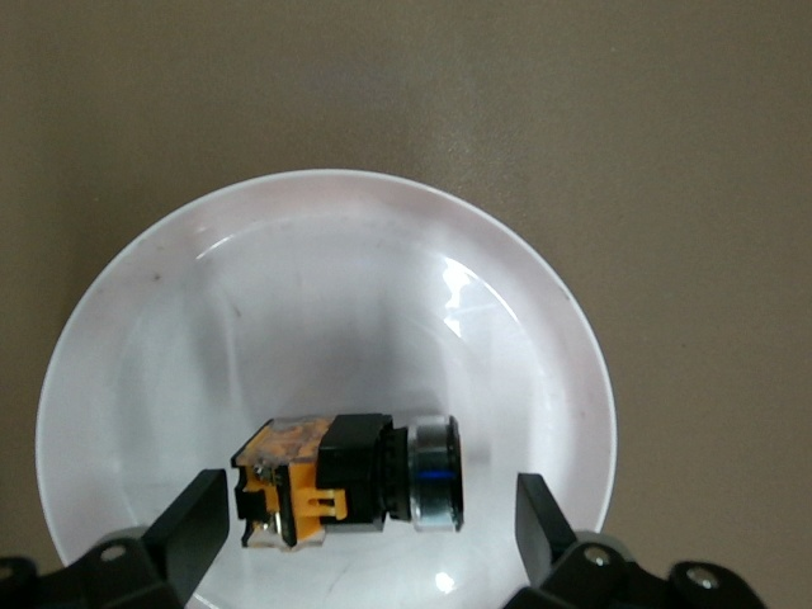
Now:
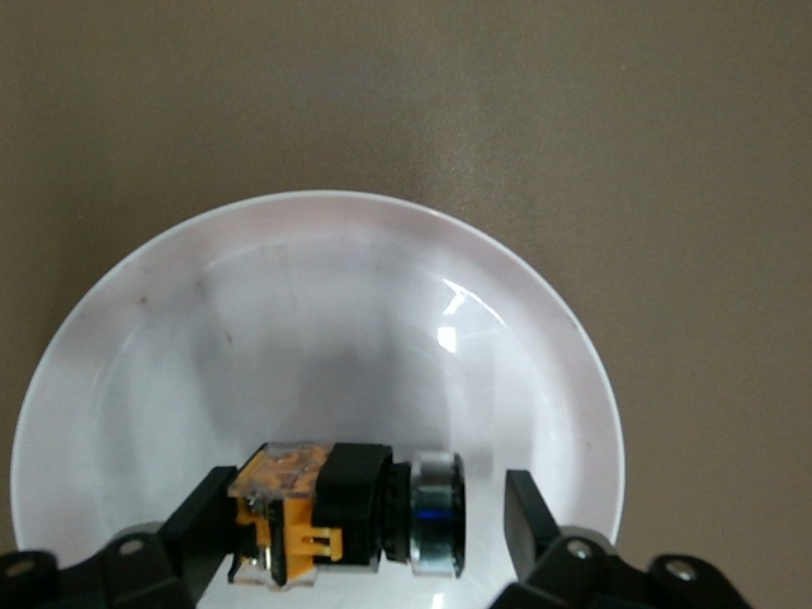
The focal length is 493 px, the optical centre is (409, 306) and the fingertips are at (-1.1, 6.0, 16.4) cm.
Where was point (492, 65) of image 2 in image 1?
[487, 50]
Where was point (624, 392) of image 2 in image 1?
[616, 364]
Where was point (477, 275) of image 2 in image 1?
[474, 252]
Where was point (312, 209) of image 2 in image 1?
[316, 188]
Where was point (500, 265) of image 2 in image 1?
[496, 242]
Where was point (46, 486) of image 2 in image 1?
[67, 466]
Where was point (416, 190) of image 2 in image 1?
[415, 171]
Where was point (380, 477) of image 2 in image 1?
[379, 441]
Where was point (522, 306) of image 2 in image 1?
[517, 281]
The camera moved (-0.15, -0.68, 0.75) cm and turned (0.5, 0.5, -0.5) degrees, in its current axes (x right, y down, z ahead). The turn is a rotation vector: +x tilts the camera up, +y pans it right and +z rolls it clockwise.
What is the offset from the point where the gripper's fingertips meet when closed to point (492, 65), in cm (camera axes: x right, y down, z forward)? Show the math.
In image 1: (487, 50)
Lens distortion: small
Without the rotation = (487, 50) rotated by (-0.5, -0.5, 0.5) degrees = (484, 56)
Parallax in y = 56 - 65 = -9 px, too small to triangulate
Depth ~ 15.9 cm
Right of the camera = (x - centre x) * depth / focal length = (492 - 409) * 15.9 / 493 = 2.7 cm
Down from the camera = (y - centre y) * depth / focal length = (65 - 306) * 15.9 / 493 = -7.8 cm
From the fingertips = (right, down, depth) - fingertips = (2.7, -7.8, 15.9) - (-1.1, 6.0, 16.4) = (3.8, -13.8, -0.5) cm
Would closing now pinch that exact spot? no
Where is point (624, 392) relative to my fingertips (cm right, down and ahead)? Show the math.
In image 1: (616, 364)
Lens distortion: small
Without the rotation = (616, 364) rotated by (-0.5, -0.5, 0.5) degrees = (611, 370)
Parallax in y = 370 - 392 = -22 px
Pixels from centre = 370 - 306 = 64 px
Depth = (focal length * move down - pixels from centre * move ahead) / parallax = (493 * (-0.68) - 64 * 0.75) / (-22) = (-335.24 - 48) / (-22) = -383.24 / (-22) = 17.4 cm
Right of the camera = (x - centre x) * depth / focal length = (624 - 409) * 17.4 / 493 = 7.6 cm
Down from the camera = (y - centre y) * depth / focal length = (392 - 306) * 17.4 / 493 = 3.0 cm
From the fingertips = (right, down, depth) - fingertips = (7.6, 3.0, 17.4) - (-1.1, 6.0, 16.4) = (8.7, -3.0, 1.0) cm
Would closing now pinch that exact spot? no
